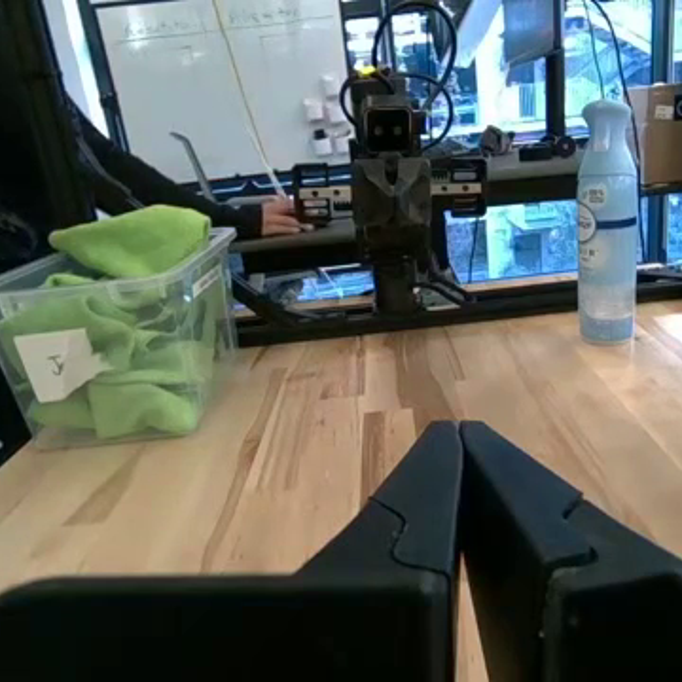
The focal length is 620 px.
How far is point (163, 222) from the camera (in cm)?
54.7
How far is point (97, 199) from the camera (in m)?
0.706
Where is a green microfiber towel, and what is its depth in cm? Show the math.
Location: (135, 245)
Edges: (76, 260), (210, 225)
Size in pixels = sqrt((210 - 76)^2 + (260 - 225)^2) = 138 px
True size ≈ 12.2 cm
Distance from the camera = focal length * true size / size in pixels = 620 * 12.2 / 138 = 54.8 cm
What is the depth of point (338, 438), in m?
0.518
